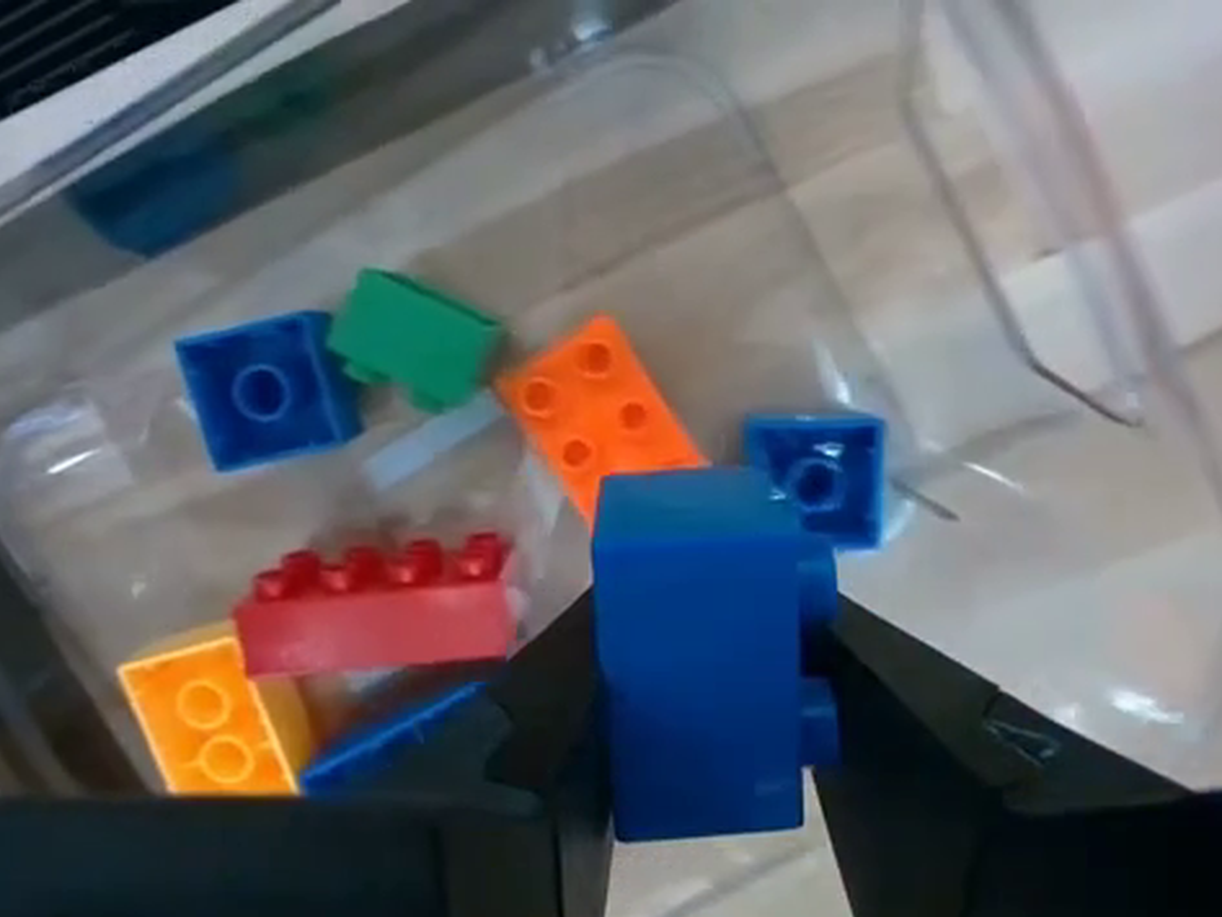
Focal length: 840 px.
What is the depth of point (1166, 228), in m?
0.218
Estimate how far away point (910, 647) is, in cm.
8.5
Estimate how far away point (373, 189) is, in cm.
21.1
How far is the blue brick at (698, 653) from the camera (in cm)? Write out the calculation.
True size ~ 2.0 cm
Edge pixels: (599, 660), (805, 646)
Apparent size = sqrt((805 - 599)**2 + (660 - 646)**2) = 206 px
Depth = focal length * true size / apparent size = 840 * 2.0 / 206 = 8.2 cm
